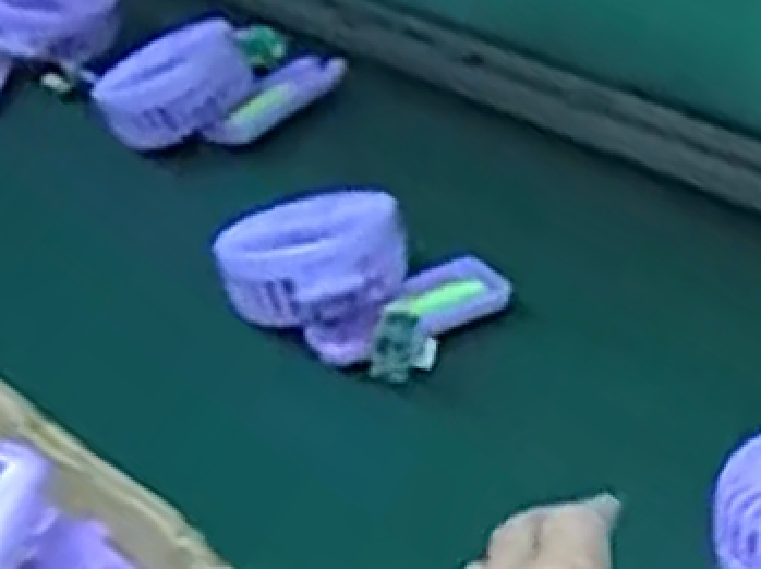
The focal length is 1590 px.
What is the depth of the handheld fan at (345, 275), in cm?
76.0
